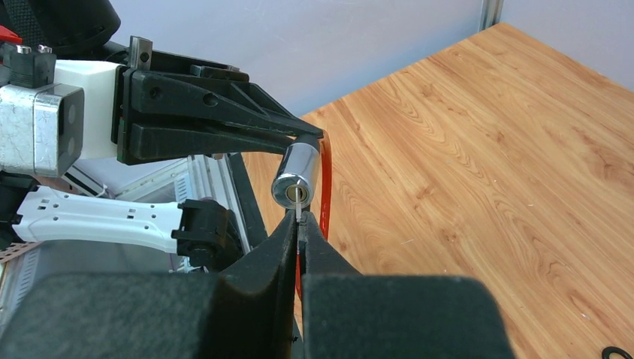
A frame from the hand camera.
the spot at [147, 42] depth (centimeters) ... 18.9
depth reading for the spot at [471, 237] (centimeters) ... 50.1
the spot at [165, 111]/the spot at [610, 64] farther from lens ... spot at [610, 64]
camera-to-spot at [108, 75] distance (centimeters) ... 18.2
